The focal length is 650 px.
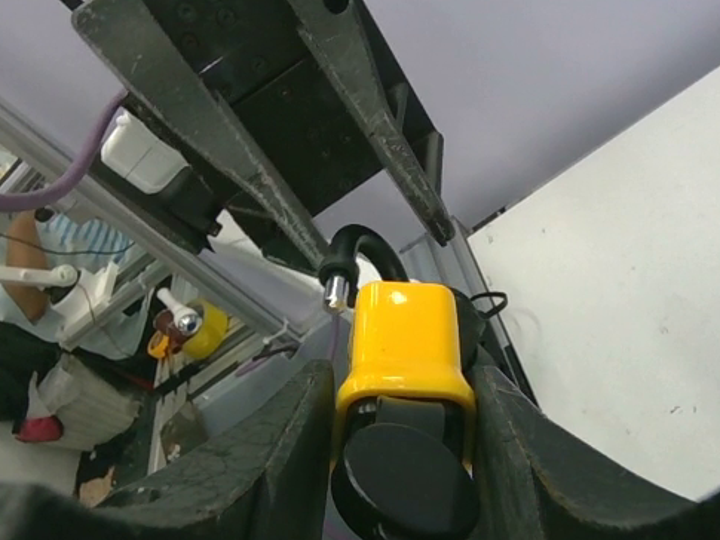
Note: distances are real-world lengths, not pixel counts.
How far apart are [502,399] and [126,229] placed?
2.392ft

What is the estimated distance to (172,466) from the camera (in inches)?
3.41

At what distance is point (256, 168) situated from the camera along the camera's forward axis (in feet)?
0.631

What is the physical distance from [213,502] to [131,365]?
166.0cm

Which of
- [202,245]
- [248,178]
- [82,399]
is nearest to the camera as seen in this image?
[248,178]

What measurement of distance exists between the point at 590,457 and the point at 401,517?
3.6 cm

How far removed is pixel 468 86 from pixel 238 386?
0.531 meters

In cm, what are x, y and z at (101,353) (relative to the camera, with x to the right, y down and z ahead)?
(-59.6, 19.6, 154.2)

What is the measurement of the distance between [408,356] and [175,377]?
1.016 metres

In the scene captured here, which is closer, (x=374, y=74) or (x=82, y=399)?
(x=374, y=74)

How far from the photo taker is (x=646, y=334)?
585mm

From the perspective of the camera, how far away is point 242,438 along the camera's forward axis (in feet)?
0.319

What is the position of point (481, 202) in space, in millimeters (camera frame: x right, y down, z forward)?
(166, -91, 866)

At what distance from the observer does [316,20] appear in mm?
200

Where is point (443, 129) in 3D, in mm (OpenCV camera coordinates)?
(103, -172, 793)

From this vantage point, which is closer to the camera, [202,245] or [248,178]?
[248,178]

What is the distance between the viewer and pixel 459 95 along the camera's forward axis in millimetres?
768

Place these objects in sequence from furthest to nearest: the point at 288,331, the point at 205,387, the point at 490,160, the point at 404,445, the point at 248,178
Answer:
1. the point at 205,387
2. the point at 288,331
3. the point at 490,160
4. the point at 248,178
5. the point at 404,445

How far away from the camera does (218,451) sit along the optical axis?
9.2 centimetres

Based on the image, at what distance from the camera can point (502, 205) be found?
0.874 meters

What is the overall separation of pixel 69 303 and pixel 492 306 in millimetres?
1045

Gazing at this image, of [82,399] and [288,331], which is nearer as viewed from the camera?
[288,331]

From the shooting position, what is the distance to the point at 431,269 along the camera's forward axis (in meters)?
0.842
